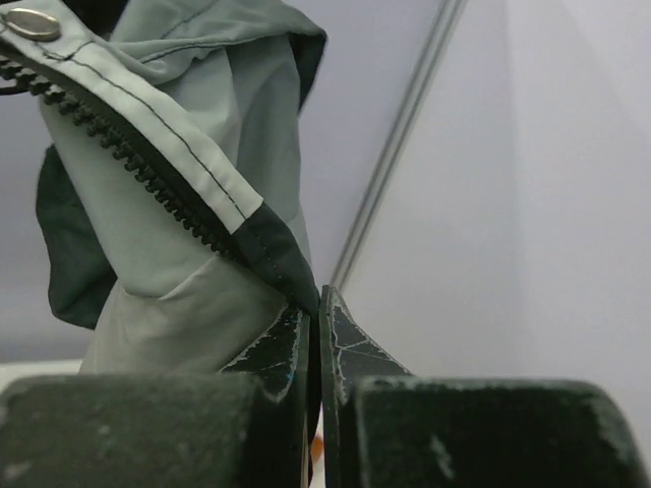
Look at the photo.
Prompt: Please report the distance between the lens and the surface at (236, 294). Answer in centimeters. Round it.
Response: It's about 13 centimeters away.

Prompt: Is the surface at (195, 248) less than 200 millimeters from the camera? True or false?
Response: true

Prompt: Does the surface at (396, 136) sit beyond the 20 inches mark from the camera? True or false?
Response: true

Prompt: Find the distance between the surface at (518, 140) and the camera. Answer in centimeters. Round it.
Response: The surface at (518, 140) sits about 65 centimeters away.

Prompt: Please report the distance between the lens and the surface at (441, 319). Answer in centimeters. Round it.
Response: About 73 centimeters.

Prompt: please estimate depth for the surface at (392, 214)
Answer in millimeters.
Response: About 864 millimeters.

